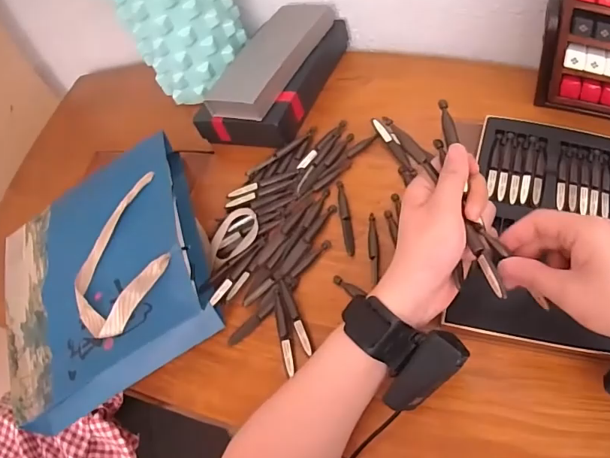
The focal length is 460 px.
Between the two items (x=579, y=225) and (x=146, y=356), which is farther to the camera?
(x=146, y=356)

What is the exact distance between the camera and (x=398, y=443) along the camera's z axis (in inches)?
13.34

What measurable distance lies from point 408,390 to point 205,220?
0.306m

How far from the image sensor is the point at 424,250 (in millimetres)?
317

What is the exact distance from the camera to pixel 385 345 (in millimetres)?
325

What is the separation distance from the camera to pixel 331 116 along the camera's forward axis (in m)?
0.552

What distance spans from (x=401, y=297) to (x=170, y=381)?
0.864ft

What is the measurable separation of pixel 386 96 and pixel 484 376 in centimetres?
35.8

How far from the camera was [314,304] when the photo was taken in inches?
16.96

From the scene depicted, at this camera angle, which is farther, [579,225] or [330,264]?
[330,264]

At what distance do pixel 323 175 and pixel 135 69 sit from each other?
520 mm

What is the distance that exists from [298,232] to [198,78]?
287mm

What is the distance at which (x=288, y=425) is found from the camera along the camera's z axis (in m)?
0.311

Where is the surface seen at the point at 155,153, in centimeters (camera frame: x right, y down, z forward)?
(-18.3, -9.4, 53.4)

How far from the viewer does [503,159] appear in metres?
0.435

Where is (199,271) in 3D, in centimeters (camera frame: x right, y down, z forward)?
(-11.5, 4.1, 49.2)

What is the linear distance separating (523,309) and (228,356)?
0.273m

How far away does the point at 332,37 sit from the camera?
58.3cm

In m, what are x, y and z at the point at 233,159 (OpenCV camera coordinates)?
(-0.089, -0.085, 0.558)

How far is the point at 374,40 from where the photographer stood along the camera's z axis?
61.7 centimetres
